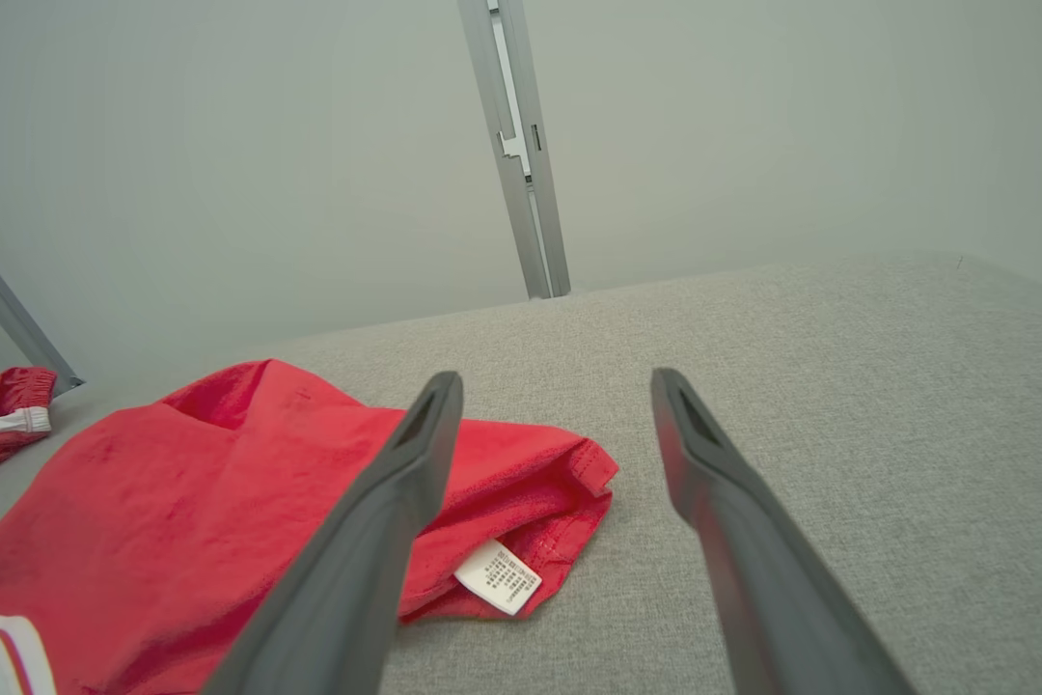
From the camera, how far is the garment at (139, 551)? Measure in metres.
approximately 0.243m
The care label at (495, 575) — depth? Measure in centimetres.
approximately 20.6cm
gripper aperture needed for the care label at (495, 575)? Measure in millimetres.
approximately 30mm
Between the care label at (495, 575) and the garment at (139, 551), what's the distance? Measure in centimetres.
approximately 19.6cm
